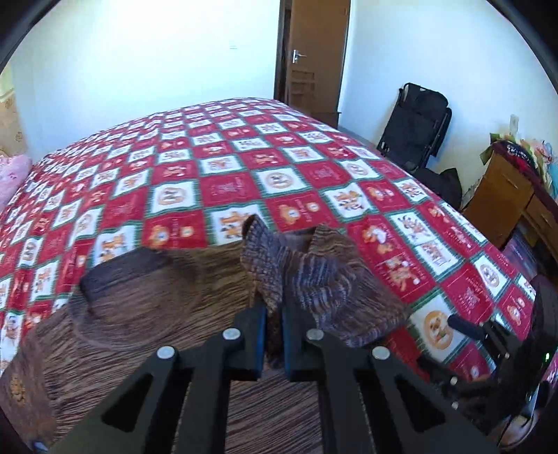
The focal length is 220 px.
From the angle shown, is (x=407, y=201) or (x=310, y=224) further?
(x=407, y=201)

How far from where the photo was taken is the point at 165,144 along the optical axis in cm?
51.3

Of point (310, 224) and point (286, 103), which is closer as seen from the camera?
point (310, 224)

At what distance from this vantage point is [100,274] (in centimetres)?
19.9

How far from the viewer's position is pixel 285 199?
1.134 feet

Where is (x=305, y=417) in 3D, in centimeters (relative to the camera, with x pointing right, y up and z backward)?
(2.7, -15.1, -13.2)

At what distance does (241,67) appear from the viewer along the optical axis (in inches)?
61.02

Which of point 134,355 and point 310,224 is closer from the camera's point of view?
point 134,355

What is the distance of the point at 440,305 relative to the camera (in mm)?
207

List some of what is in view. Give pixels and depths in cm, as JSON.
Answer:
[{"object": "brown sweater", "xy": [146, 307], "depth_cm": 19.3}, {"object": "quilt", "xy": [223, 189], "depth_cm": 35.4}]

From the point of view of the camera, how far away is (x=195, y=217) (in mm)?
300

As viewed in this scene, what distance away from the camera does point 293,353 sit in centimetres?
7.0

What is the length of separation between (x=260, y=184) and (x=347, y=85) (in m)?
2.567

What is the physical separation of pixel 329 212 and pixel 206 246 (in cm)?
19.1

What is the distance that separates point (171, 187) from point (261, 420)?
367 millimetres

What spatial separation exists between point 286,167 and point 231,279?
0.915 ft

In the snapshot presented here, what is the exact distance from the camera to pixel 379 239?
288mm

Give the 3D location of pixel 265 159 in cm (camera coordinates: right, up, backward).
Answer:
(-1.5, 17.0, -44.0)
